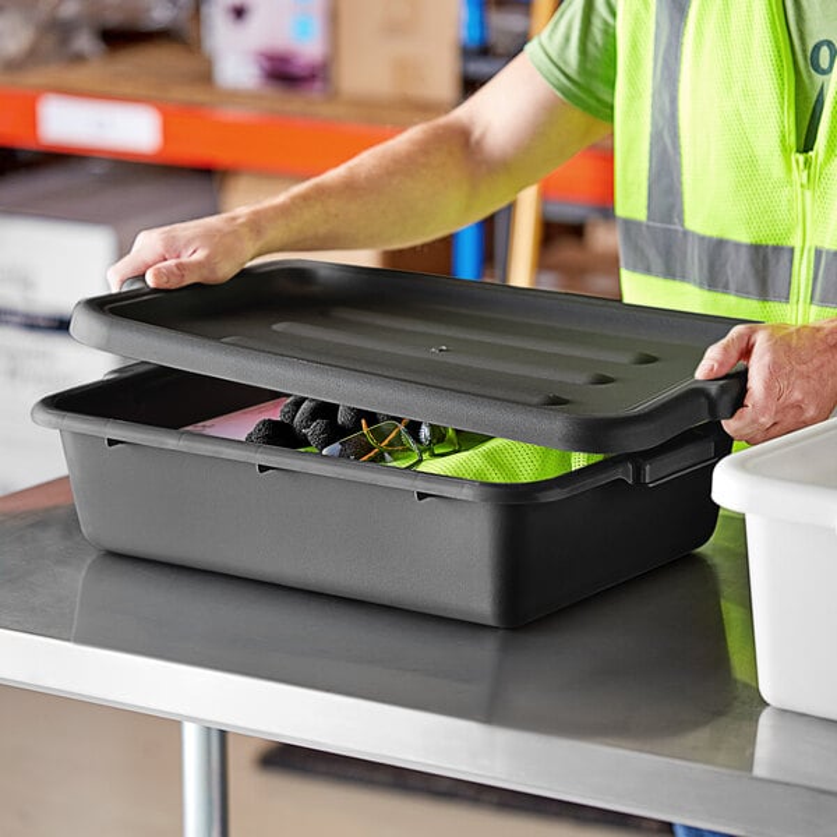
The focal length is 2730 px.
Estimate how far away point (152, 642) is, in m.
2.166
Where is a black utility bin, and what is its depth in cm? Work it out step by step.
Pixel: (413, 378)
Opposite edges: (34, 412), (726, 451)
Apparent size = sqrt((726 - 34)**2 + (451 - 412)**2) = 693 px
Actual size ~ 56.3 cm
Distance from the camera = focal length * actual size / apparent size = 2730 * 56.3 / 693 = 221.8 cm
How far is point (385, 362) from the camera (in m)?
2.225
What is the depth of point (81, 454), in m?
2.281
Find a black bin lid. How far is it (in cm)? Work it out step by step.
Pixel: (434, 350)
Opposite edges: (77, 306), (741, 389)
Apparent size = sqrt((741 - 77)**2 + (389 - 306)**2) = 669 px
Actual size ~ 55.7 cm
Distance from the camera = focal length * actual size / apparent size = 2730 * 55.7 / 669 = 227.3 cm
